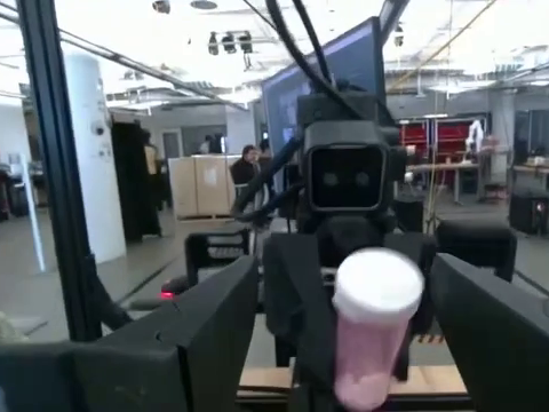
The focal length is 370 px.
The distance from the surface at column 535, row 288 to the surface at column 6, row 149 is 6.19 metres.
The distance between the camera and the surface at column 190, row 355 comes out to 0.06 metres.
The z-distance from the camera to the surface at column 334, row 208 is 0.22 metres.
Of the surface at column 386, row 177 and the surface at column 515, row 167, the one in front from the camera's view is the surface at column 386, row 177.
